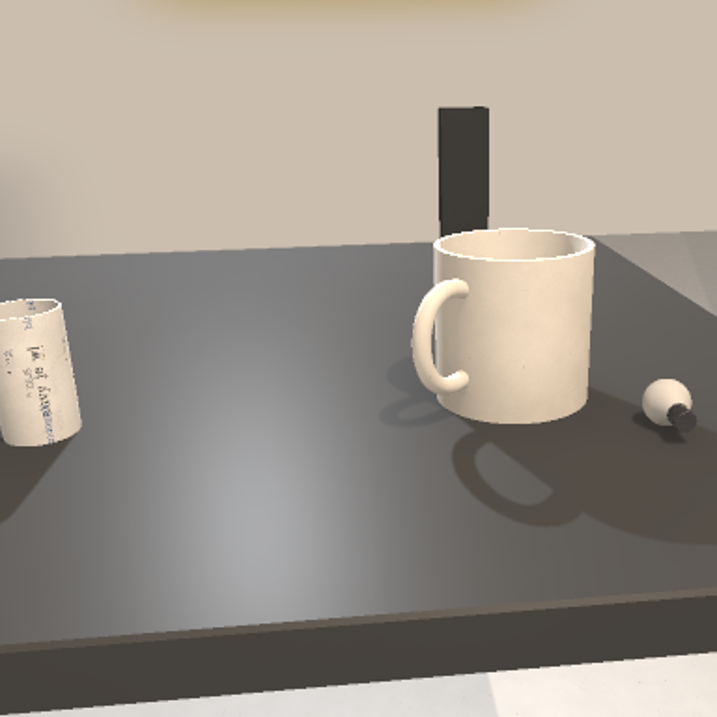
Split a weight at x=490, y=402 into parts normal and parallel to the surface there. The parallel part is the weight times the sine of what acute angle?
About 90 degrees.

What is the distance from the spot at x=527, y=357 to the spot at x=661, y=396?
About 0.074 m.

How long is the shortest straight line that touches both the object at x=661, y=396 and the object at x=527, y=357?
About 0.035 m.

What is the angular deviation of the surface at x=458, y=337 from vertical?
About 0 degrees.

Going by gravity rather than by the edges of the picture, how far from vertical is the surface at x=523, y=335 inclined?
About 0 degrees.

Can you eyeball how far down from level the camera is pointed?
About 19 degrees.

